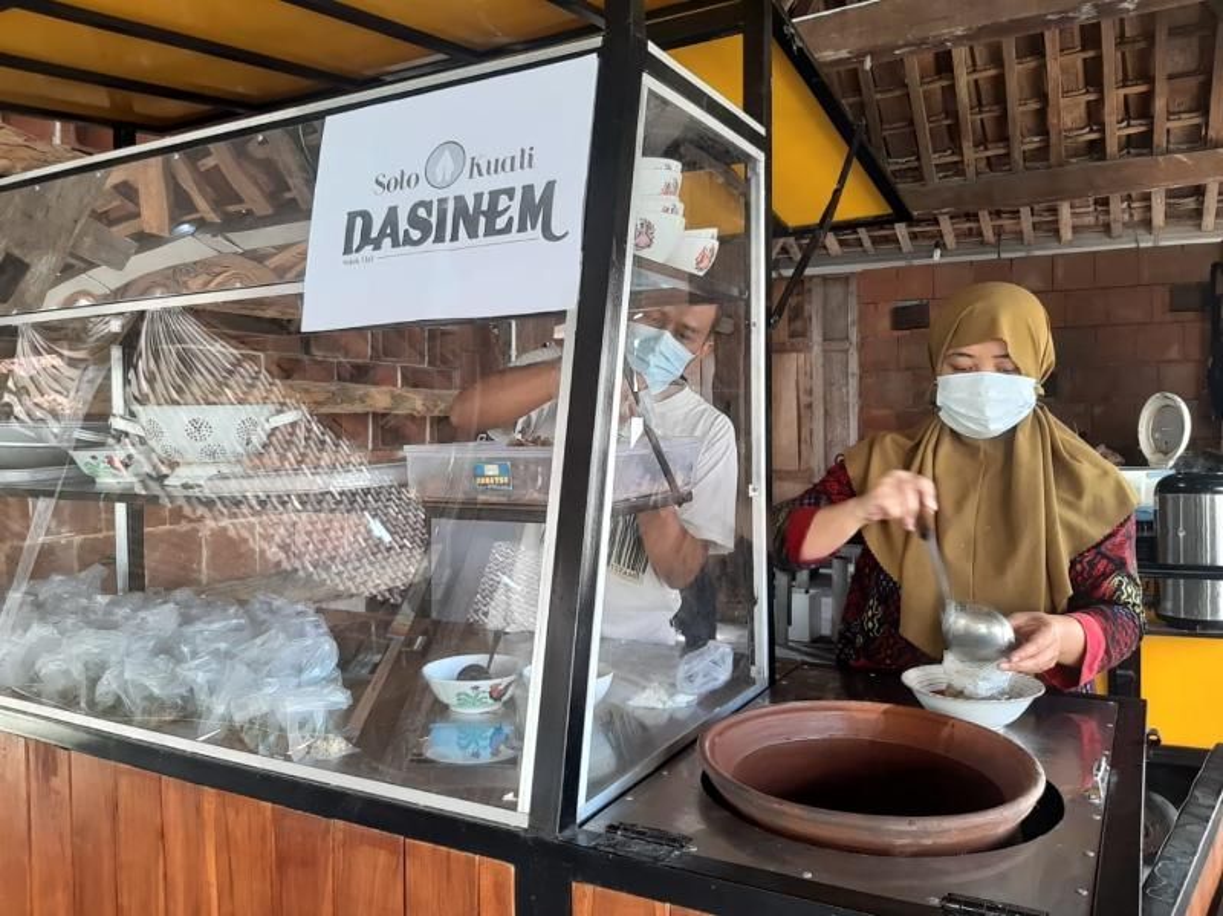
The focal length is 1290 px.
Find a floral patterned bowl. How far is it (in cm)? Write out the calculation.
Pixel: (205, 428)
Opposite edges: (115, 428), (303, 416)
Span in the image = √((303 − 115)² + (428 − 416)²) = 188 px
Physical span ≈ 25.7 cm
Distance from the camera = focal length × physical span ÷ span in the image = 1290 × 25.7 ÷ 188 = 176.3 cm
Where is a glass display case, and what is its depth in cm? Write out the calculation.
Pixel: (708, 407)
Opposite edges: (653, 768), (702, 113)
Span in the image = √((702 − 653)² + (768 − 113)²) = 657 px
Physical span ≈ 79.9 cm
Distance from the camera = focal length × physical span ÷ span in the image = 1290 × 79.9 ÷ 657 = 156.9 cm
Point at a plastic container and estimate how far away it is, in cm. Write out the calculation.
Pixel: (535, 470)
Opposite edges: (410, 473), (694, 467)
Span in the image = √((694 − 410)² + (473 − 467)²) = 284 px
Physical span ≈ 33.0 cm
Distance from the camera = focal length × physical span ÷ span in the image = 1290 × 33.0 ÷ 284 = 149.9 cm
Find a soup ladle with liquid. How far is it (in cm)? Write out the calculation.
Pixel: (966, 618)
Opposite edges: (918, 523), (994, 661)
Span in the image = √((994 − 918)² + (661 − 523)²) = 158 px
Physical span ≈ 20.1 cm
Distance from the camera = focal length × physical span ÷ span in the image = 1290 × 20.1 ÷ 158 = 164.1 cm
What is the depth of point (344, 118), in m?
1.505
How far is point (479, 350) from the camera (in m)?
1.515
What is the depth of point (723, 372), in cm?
162.9
